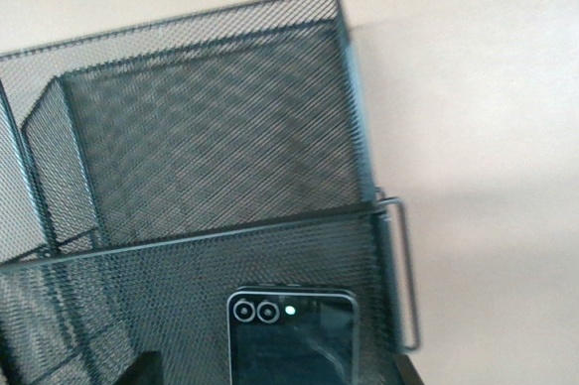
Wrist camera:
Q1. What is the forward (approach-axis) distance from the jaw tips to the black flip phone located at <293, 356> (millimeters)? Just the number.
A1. 49

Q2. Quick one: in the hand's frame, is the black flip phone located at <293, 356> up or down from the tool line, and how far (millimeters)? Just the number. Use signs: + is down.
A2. 21

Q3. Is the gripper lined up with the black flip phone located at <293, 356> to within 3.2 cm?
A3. Yes.

